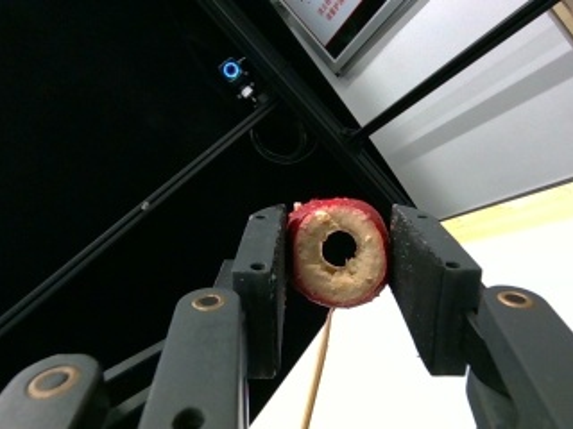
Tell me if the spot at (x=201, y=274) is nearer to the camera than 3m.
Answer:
yep
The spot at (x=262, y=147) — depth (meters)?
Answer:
Close to 1.553m.
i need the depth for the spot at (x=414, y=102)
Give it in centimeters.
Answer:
Estimated at 124.3cm.
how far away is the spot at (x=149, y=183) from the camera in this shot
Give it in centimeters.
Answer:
Depth: 133.0cm.
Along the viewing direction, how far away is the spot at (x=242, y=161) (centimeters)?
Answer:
Maybe 150.2cm.
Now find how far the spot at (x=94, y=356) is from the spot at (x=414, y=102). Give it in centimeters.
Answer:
roughly 125.6cm
